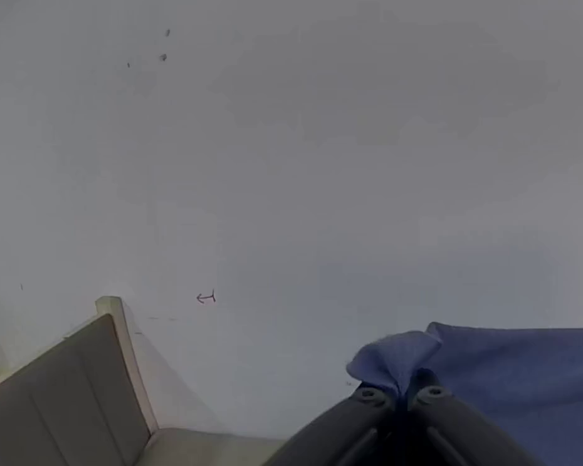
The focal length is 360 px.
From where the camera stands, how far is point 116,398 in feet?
2.54

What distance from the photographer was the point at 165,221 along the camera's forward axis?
801 mm

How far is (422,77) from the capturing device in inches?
24.47

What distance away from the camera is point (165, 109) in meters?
0.76

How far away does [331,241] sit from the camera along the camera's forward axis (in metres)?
0.72

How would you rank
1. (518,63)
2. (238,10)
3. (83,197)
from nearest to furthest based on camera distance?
(518,63), (238,10), (83,197)

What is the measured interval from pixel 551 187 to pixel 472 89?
27.0 cm

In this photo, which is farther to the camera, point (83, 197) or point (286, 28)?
point (83, 197)

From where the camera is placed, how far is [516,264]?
2.108 feet

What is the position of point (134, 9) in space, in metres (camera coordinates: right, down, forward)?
(-0.428, -0.531, 0.738)

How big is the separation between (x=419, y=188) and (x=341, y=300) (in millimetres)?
285

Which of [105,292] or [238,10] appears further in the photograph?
[105,292]

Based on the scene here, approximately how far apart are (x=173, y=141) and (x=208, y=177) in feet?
0.39

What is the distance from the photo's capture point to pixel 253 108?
71.1cm

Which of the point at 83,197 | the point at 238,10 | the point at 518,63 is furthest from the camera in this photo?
the point at 83,197

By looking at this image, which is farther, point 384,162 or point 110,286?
point 110,286

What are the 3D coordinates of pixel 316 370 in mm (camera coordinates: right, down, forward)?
(45, 316, 787)

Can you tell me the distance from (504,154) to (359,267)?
0.38m

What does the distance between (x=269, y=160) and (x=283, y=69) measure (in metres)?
0.19

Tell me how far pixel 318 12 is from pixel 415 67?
0.23m

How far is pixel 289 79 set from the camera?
0.68 m

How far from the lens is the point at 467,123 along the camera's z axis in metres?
0.62

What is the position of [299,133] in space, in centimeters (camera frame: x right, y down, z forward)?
(1.1, -19.8, 69.8)
